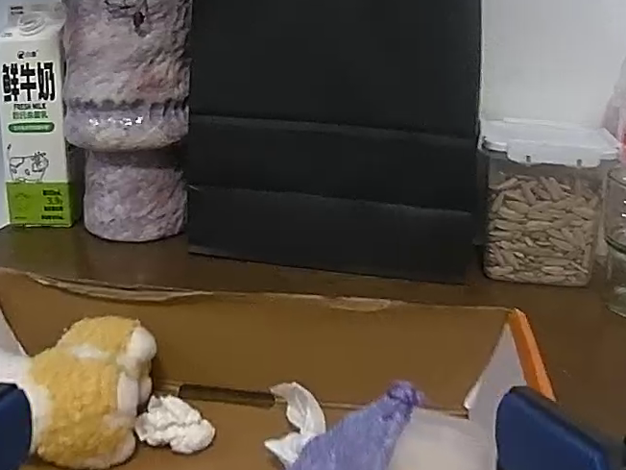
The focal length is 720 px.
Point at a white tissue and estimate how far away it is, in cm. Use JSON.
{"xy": [171, 423], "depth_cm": 36.5}
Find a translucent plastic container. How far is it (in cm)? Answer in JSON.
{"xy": [544, 166], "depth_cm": 55.0}
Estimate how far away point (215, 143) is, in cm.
63.3
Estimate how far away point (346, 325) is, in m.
0.40
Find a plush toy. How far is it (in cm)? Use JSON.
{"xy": [85, 388], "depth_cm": 33.4}
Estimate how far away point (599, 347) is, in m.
0.47
